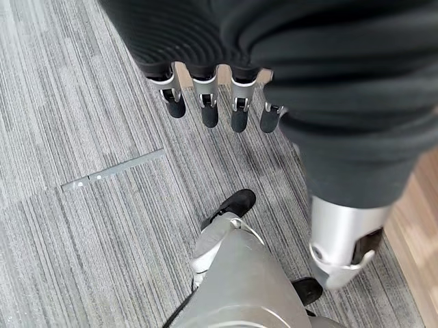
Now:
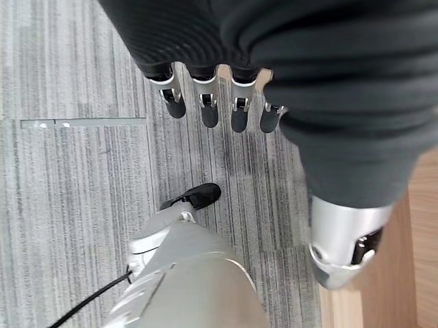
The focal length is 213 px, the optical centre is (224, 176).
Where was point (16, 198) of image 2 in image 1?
[75, 255]
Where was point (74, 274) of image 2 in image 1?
[142, 313]
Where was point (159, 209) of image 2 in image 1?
[200, 229]
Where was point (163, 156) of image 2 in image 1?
[189, 178]
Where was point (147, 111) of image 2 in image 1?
[162, 141]
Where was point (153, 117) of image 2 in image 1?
[169, 144]
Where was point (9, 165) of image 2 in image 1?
[62, 227]
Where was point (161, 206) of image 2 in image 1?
[201, 225]
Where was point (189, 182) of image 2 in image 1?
[220, 195]
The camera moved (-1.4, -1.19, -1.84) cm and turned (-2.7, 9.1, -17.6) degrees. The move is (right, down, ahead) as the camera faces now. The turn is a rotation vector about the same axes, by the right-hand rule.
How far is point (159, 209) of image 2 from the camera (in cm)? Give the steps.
Match in image 1: (200, 229)
Lens distortion: small
Corrected for the turn = (200, 229) rotated by (2.7, -9.1, 17.6) degrees = (152, 205)
Shift in x = 152 - 159 = -7 px, too small to triangulate
Depth by eye ≈ 60.5 cm
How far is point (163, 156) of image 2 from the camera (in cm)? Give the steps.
Match in image 1: (189, 178)
Lens distortion: small
Corrected for the turn = (189, 178) rotated by (2.7, -9.1, 17.6) degrees = (156, 152)
Shift in x = 156 - 163 = -7 px, too small to triangulate
Depth by eye ≈ 60.9 cm
